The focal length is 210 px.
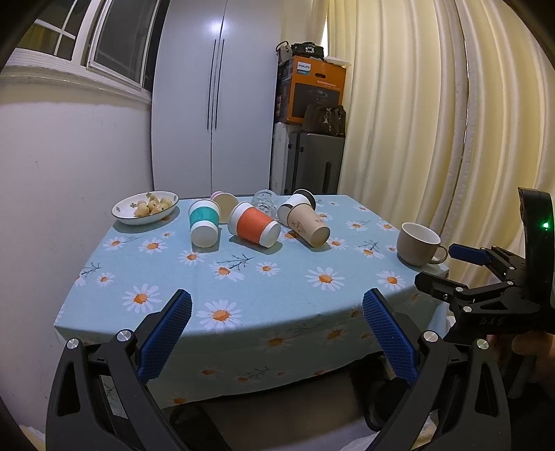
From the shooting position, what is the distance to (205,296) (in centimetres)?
29.8

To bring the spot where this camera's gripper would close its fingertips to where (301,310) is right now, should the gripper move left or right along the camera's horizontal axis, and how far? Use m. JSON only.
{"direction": "right", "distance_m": 0.033}

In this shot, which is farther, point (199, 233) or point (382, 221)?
point (382, 221)

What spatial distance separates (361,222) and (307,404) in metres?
0.559

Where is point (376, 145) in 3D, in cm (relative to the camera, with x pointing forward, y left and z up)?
(113.8, -59.5, 53.2)

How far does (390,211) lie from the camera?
117.3cm

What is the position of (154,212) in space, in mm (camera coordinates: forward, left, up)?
(477, 314, 51)

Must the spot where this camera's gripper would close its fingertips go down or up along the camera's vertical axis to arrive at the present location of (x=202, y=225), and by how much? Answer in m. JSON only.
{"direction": "up", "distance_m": 0.047}

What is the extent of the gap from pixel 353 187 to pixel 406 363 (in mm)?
1484

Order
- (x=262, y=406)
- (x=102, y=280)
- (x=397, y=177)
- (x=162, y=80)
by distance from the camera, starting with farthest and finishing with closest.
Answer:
(x=162, y=80) → (x=397, y=177) → (x=262, y=406) → (x=102, y=280)

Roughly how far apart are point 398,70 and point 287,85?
80.6cm

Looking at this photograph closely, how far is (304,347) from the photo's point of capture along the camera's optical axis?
0.315 meters

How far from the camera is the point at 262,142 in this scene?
1662mm

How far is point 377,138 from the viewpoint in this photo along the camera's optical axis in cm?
111.4

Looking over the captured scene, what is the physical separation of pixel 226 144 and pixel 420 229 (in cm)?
154.7

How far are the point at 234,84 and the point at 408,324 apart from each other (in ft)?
5.919

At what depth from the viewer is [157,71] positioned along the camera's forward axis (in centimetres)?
110.7

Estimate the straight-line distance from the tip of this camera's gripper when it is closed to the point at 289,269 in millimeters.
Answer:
250

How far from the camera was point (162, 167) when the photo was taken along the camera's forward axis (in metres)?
1.499

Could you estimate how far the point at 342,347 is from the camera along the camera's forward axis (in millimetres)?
362

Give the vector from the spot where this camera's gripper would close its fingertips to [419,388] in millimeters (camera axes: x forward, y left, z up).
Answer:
(-89, -44, -13)

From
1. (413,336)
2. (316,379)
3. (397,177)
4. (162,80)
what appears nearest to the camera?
(413,336)

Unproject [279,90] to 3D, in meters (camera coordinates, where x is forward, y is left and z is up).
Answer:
(1.467, -0.008, 1.151)

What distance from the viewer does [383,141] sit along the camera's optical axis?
1.102 meters

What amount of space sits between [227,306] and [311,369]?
247 mm

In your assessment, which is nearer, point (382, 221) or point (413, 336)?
point (413, 336)

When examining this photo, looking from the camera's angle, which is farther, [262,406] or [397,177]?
[397,177]
